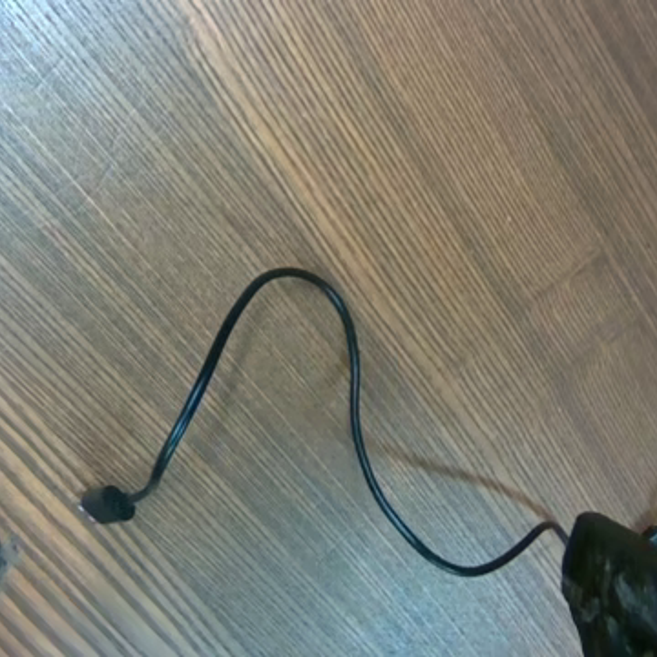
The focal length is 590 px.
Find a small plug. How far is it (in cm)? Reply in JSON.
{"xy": [108, 504], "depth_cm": 22.4}
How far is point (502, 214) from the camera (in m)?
0.24
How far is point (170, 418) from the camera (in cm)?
22.5
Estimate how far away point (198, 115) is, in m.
0.21
